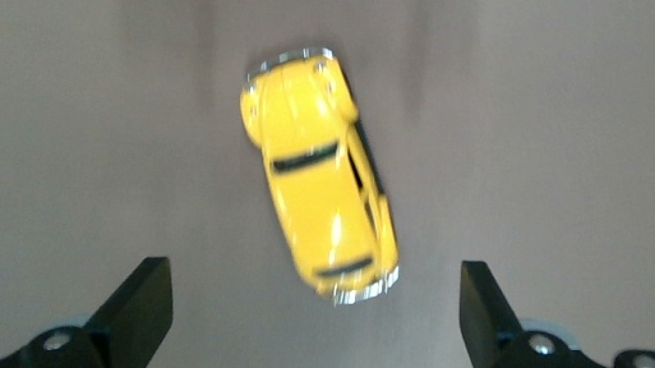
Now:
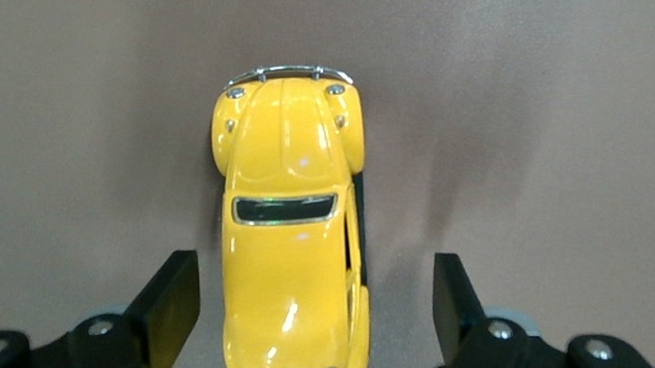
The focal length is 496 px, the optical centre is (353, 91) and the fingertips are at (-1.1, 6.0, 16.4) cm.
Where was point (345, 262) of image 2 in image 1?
[356, 183]
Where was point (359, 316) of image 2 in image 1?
[380, 216]
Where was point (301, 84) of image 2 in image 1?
[295, 68]
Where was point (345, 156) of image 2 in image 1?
[338, 111]
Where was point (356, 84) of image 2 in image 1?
[335, 52]
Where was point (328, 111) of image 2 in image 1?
[319, 83]
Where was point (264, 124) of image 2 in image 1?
[277, 105]
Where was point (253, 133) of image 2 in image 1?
[271, 114]
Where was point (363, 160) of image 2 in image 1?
[353, 108]
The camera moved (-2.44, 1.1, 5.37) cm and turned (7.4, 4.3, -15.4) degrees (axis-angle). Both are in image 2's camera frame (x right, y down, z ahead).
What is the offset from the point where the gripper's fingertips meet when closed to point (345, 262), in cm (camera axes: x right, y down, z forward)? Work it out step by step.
Match in image 1: (356, 183)
Lens distortion: small
With the camera's turn undone = (356, 183) rotated by (-7.4, -4.3, 15.4) degrees = (284, 243)
Disparity in x = 284 - 345 = -61 px
Pixels from centre = 284 - 353 = -69 px
Depth = (focal length * move right - pixels from centre * move ahead) / disparity = (496 * (-2.44) - (-69) * 5.37) / (-61) = (-1210.24 - (-370.53)) / (-61) = -839.71 / (-61) = 13.8 cm
Right of the camera = (x - centre x) * depth / focal length = (345 - 353) * 13.8 / 496 = -0.2 cm
Down from the camera = (y - centre y) * depth / focal length = (262 - 91) * 13.8 / 496 = 4.8 cm
From the fingertips = (right, down, depth) - fingertips = (-0.2, 4.8, 13.8) - (-1.1, 6.0, 16.4) = (0.9, -1.2, -2.6) cm
Would closing now pinch that exact spot? maybe
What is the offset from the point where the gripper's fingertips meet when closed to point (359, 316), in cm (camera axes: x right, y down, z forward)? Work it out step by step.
Match in image 1: (380, 216)
Lens distortion: small
With the camera's turn undone = (380, 216) rotated by (-7.4, -4.3, 15.4) degrees = (299, 284)
Disparity in x = 299 - 359 = -60 px
Pixels from centre = 299 - 353 = -54 px
Depth = (focal length * move right - pixels from centre * move ahead) / disparity = (496 * (-2.44) - (-54) * 5.37) / (-60) = (-1210.24 - (-289.98)) / (-60) = -920.26 / (-60) = 15.3 cm
Right of the camera = (x - centre x) * depth / focal length = (359 - 353) * 15.3 / 496 = 0.2 cm
Down from the camera = (y - centre y) * depth / focal length = (316 - 91) * 15.3 / 496 = 6.9 cm
From the fingertips = (right, down, depth) - fingertips = (0.2, 6.9, 15.3) - (-1.1, 6.0, 16.4) = (1.3, 0.9, -1.1) cm
Would closing now pinch that exact spot? yes
